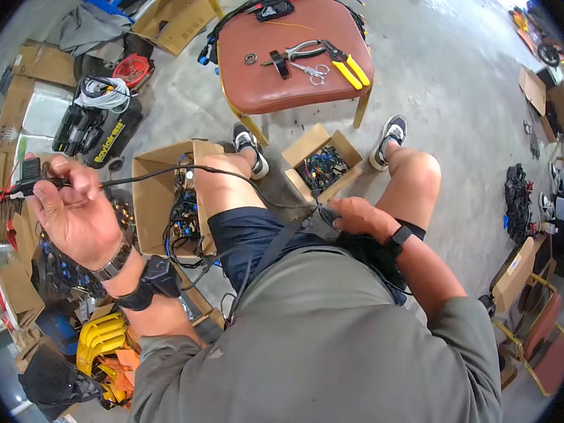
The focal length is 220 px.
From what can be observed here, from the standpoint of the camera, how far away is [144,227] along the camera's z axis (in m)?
0.78

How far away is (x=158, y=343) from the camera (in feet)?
0.76

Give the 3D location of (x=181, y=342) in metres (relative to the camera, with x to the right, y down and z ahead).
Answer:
(-0.143, 0.187, 0.244)

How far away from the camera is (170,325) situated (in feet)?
0.84

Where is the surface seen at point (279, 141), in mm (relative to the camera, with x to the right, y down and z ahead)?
(-11, -301, 900)

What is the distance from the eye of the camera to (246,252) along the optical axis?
46.7cm

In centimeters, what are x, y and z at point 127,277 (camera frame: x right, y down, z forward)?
(-18.8, 8.1, 20.7)

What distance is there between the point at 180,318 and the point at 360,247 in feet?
1.29

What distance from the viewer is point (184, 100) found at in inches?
37.83

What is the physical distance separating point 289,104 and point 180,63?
973 millimetres

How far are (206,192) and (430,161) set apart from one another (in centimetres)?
51.3

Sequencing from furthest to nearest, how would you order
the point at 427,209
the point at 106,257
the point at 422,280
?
1. the point at 427,209
2. the point at 422,280
3. the point at 106,257

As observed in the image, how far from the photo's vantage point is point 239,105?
1.586ft

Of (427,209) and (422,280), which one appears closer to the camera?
(422,280)

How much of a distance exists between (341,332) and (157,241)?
2.972 feet

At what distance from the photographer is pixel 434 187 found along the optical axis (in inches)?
15.47

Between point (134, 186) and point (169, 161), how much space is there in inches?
7.05

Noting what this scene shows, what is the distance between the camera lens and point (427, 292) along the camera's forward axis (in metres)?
0.29

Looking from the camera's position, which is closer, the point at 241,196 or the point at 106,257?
the point at 106,257

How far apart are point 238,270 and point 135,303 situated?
10.71 inches

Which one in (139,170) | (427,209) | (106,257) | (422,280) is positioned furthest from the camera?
(139,170)

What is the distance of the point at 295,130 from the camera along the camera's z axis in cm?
89.0
